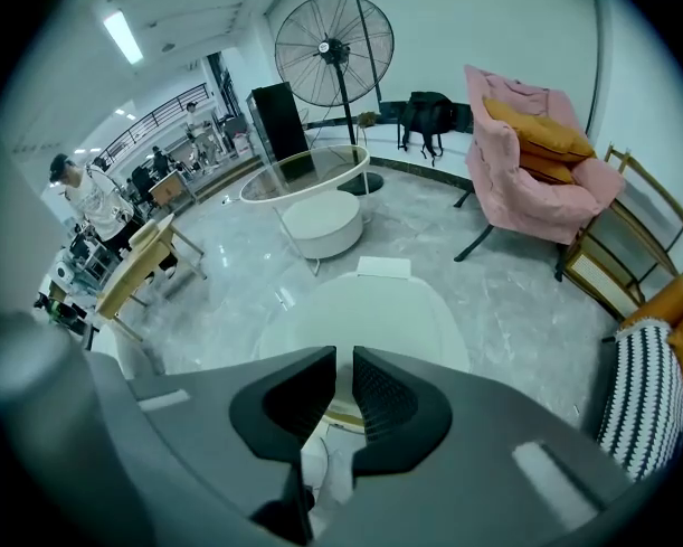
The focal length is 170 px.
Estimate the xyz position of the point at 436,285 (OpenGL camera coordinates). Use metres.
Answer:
(0.420, -0.058, -0.682)

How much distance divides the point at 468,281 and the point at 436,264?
0.171 metres

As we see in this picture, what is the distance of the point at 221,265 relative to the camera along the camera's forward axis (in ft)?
3.662

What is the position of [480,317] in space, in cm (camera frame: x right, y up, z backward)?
(55.7, -18.3, -55.2)

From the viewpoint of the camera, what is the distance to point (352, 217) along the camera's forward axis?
0.771 m

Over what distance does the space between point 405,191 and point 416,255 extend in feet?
2.204

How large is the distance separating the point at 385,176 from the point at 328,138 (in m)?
1.101

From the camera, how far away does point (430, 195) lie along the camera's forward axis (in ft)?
3.571

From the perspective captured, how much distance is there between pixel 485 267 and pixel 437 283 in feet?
0.921

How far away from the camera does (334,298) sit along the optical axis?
0.286 m

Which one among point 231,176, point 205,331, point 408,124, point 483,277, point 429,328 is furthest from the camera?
point 231,176

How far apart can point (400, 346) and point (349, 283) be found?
139mm

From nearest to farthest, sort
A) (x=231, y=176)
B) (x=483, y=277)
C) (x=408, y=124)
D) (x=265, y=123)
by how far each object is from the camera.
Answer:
(x=483, y=277) → (x=408, y=124) → (x=265, y=123) → (x=231, y=176)

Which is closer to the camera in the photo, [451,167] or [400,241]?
[400,241]

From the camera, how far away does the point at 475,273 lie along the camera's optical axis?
0.662 m

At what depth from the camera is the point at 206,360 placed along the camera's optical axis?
27.06 inches

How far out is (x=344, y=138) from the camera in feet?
5.284

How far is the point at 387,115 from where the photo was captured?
1313 mm

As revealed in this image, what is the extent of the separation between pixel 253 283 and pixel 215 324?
326 millimetres

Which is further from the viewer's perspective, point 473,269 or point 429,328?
point 473,269

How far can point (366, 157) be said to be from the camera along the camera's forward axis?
58.7 centimetres

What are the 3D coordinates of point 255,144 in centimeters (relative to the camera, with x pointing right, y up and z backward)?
(-175.8, 255.9, -265.1)

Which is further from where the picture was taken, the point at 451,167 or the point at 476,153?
the point at 451,167
